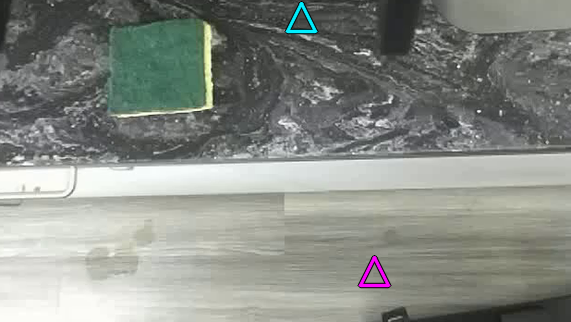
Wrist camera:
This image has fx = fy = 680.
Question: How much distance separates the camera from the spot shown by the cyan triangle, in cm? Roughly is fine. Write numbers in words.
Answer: fifty-three centimetres

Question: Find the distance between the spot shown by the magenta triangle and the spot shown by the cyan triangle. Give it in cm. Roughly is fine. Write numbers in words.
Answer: ninety-three centimetres

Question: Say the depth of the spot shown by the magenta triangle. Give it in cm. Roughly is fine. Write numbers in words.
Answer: one hundred thirty-eight centimetres

